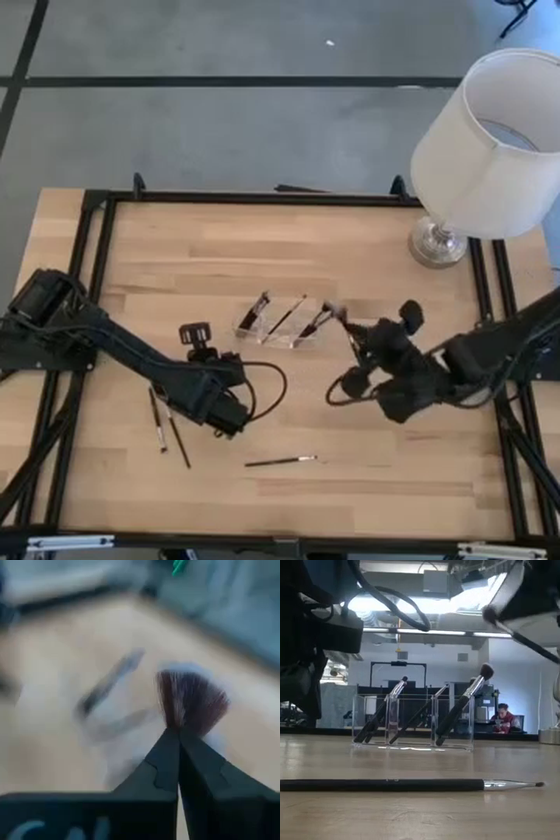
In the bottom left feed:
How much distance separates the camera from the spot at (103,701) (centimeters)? 40.1 cm
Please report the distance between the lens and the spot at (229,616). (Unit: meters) 2.735 m
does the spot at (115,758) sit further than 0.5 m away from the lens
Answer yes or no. no
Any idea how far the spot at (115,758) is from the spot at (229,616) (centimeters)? 280.4 cm
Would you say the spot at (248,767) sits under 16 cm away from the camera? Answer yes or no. no
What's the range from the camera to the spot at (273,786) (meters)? 0.300 m
